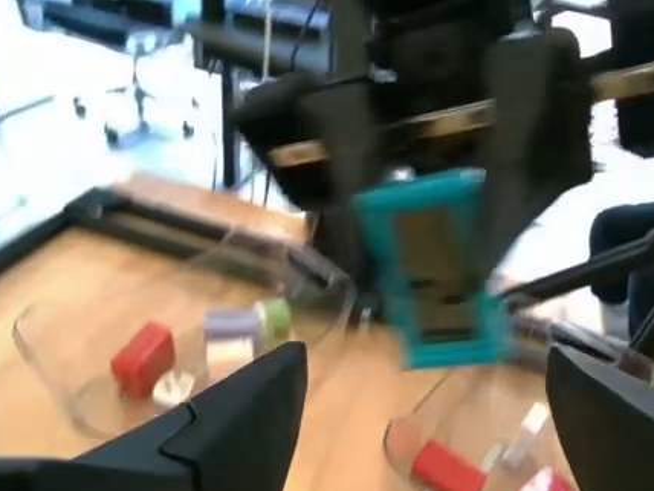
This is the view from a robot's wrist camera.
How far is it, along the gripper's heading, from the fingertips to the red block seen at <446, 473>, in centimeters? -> About 26.0 cm along the axis.
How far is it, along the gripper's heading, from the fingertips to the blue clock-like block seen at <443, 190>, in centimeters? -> About 5.0 cm along the axis.
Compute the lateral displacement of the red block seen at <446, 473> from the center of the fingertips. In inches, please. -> About 2.0 in right.
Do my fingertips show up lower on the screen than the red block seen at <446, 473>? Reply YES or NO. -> NO.
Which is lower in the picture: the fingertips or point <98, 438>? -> Point <98, 438> is lower in the picture.
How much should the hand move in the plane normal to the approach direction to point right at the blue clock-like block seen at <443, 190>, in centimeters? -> Move 0.9 cm right and 3.0 cm up.
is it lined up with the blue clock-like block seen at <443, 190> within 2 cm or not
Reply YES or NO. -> NO
